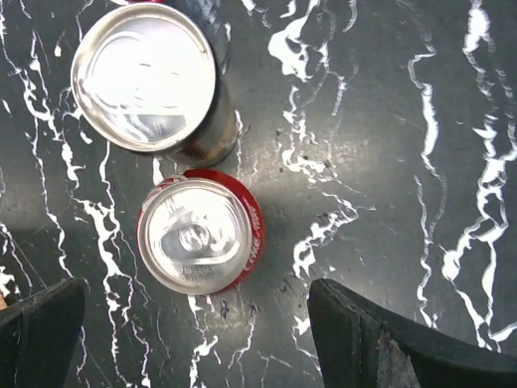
Does a 10 centimetres opening suffice to grasp the can located at 201,222 across its width? Answer yes or no. -> yes
How much distance separates the camera from the can located at 201,222 (centimeters)? -> 18.2
